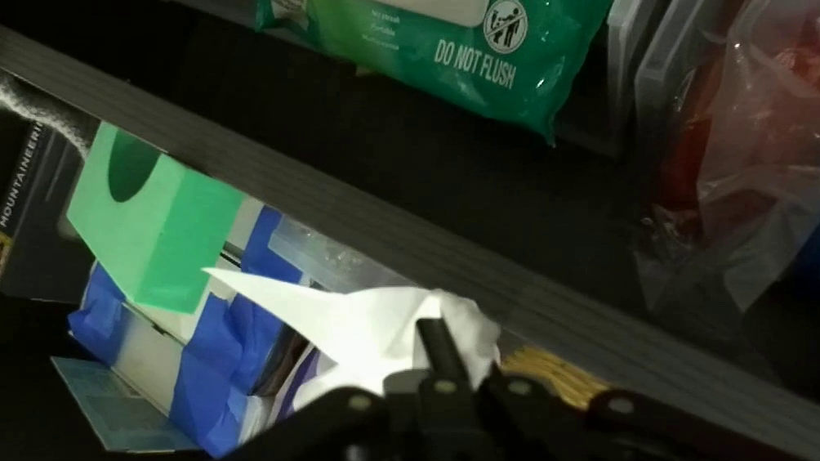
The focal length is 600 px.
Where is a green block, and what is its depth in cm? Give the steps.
Pixel: (153, 211)
Edges: (119, 286), (173, 159)
Size in the image = sqrt((173 - 119)**2 + (286 - 159)**2) = 138 px
Real size ~ 7.4 cm
Distance = focal length * real size / size in the image = 600 * 7.4 / 138 = 32.2 cm
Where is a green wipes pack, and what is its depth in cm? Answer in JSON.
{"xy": [490, 54], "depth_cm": 35.5}
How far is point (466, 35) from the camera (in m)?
0.36
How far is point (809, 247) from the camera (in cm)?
34.6
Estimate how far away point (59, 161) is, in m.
0.61
